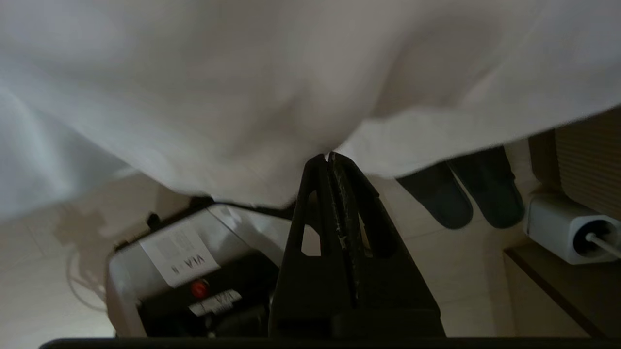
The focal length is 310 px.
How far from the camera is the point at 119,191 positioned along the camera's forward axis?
884 millimetres

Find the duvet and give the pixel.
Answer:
[271, 97]

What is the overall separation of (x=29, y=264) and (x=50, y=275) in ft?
0.222

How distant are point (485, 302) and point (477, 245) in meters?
0.223

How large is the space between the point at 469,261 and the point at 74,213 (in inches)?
47.48

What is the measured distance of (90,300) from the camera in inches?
40.64

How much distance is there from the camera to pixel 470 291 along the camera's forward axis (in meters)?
1.011

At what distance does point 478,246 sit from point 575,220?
0.263 metres

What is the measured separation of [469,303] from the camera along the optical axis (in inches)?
40.44

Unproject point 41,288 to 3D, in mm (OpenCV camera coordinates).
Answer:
(-891, 370, 1022)

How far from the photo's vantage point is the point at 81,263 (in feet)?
3.224

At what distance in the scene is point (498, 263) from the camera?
97.5cm

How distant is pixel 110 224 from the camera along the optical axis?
929 millimetres

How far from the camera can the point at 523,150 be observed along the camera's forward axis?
2.781 ft

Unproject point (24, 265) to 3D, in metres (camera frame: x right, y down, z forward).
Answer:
(-0.918, 0.285, 0.992)
